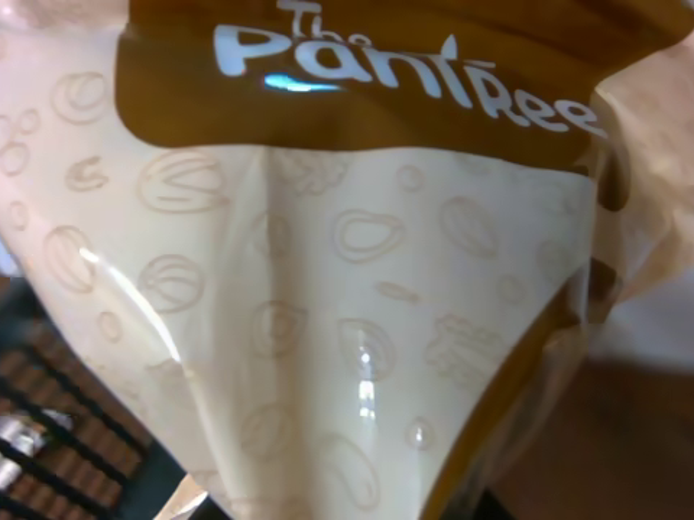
distance from camera to the spot at (633,493)?
[A] 74.7 centimetres [B] 43.6 centimetres
B
What's the distance to the spot at (677,340) from the camera position?
[A] 5.9 centimetres [B] 24.1 centimetres [C] 11.9 centimetres [D] 48.6 centimetres
D
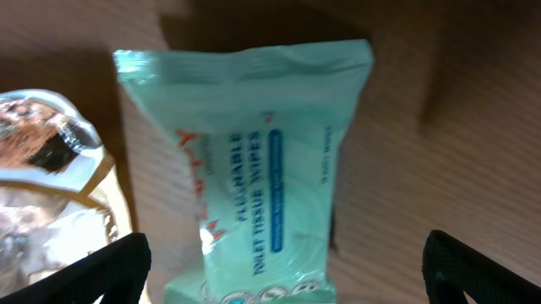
distance from camera to the pack near (253,169)?
[A] 9.1 centimetres [B] 18.4 centimetres
A
What's the distance to the spot at (111,110) from the camera position?
[A] 12.2 centimetres [B] 3.8 centimetres [C] 5.6 centimetres [D] 8.3 centimetres
A
